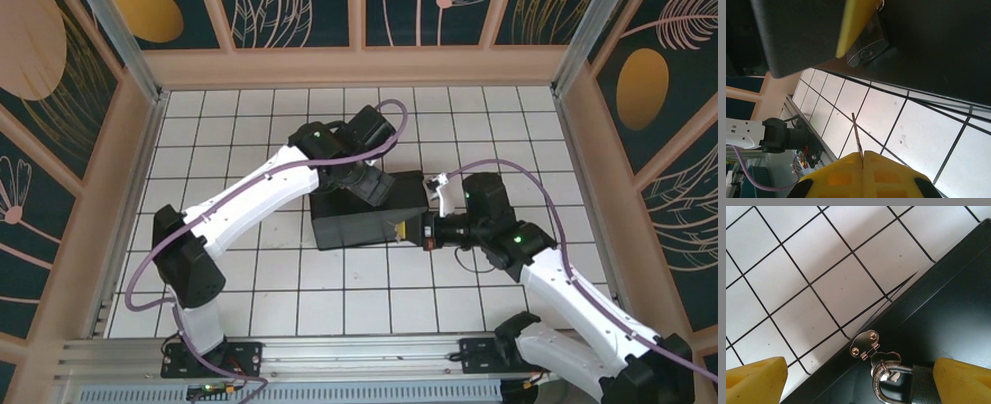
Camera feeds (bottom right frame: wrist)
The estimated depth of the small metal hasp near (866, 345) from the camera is 11.5cm.
